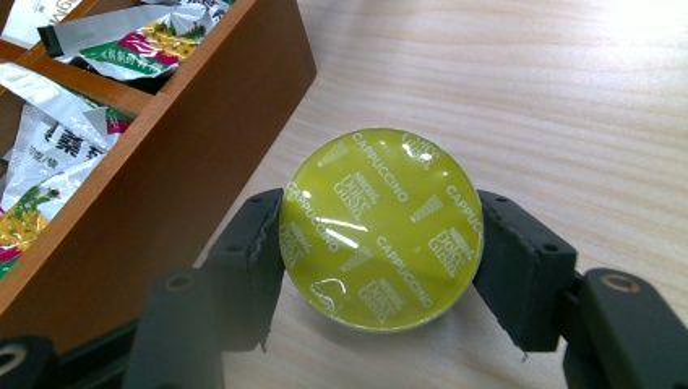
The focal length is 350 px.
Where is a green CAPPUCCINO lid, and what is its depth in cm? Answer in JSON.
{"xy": [380, 214], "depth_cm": 8.1}
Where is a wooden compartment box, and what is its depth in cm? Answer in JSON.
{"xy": [130, 230], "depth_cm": 10.2}
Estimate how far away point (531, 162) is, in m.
0.131
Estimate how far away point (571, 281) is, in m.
0.068
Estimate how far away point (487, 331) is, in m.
0.109
